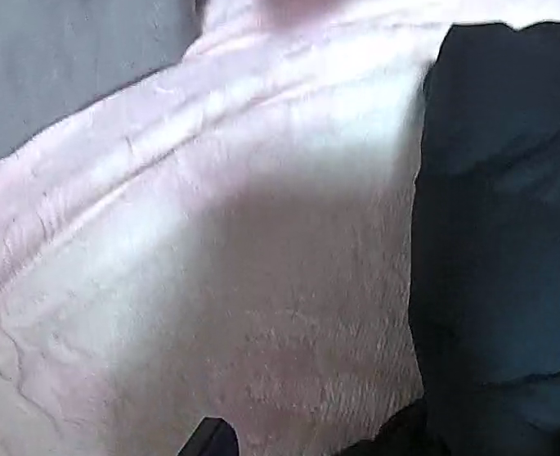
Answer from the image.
[request] i need the depth for the point at x=354, y=87
[reply] Close to 8.3 inches.
[request] Let me check the distance from the point at x=74, y=305 to the point at x=139, y=180.
[reply] Around 2.4 inches.
[request] How far does the camera sit from the point at x=139, y=180?
[reply] It's roughly 8.6 inches from the lens.
[request] How far is the point at x=335, y=150 from the point at x=543, y=46?
[reply] About 3.6 inches, straight-line.
[request] What distance is there between the point at x=54, y=360 and the point at x=380, y=128?
[reply] About 6.3 inches.
[request] Can you see whether the point at x=74, y=305 or the point at x=543, y=46 is farther from the camera?
[reply] I think the point at x=74, y=305.
[request] does the point at x=54, y=360 exceed 9 inches in distance from the camera
True or false?
[reply] False
